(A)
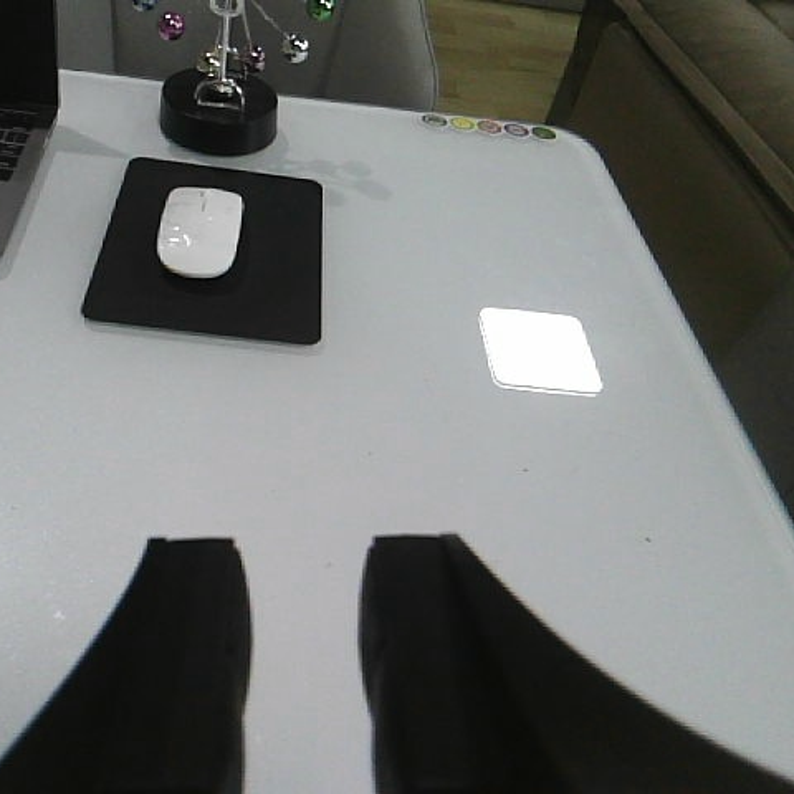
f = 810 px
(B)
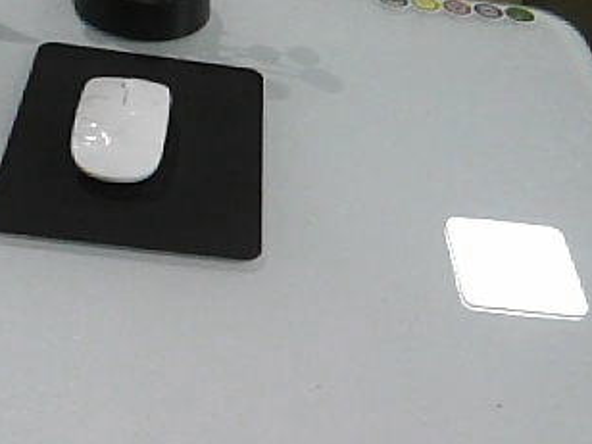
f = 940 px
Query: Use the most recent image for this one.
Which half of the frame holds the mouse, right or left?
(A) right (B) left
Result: (B)
